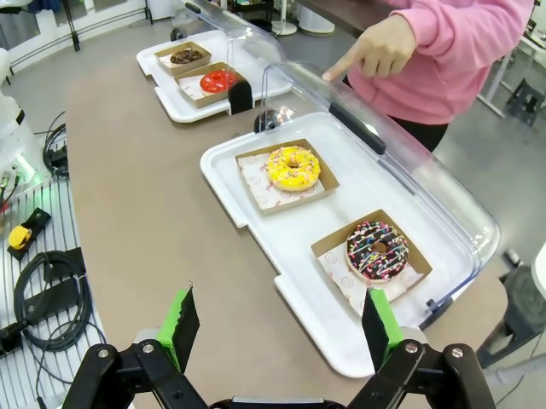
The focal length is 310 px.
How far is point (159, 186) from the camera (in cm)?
53.6
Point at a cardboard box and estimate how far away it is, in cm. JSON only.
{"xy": [175, 68], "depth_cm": 74.2}
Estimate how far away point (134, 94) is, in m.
0.716
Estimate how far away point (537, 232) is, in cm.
164.4
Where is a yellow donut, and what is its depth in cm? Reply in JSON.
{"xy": [293, 166], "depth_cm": 54.4}
